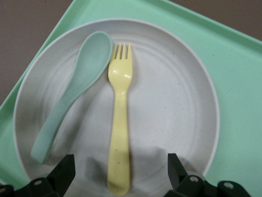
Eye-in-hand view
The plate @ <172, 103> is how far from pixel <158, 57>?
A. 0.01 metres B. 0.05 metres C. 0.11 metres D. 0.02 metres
B
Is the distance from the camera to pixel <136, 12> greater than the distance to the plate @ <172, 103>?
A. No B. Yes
B
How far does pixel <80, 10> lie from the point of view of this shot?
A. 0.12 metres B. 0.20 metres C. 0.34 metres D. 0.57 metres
B
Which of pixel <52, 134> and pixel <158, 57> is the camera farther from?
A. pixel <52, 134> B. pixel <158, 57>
B
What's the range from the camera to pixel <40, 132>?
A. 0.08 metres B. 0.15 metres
B
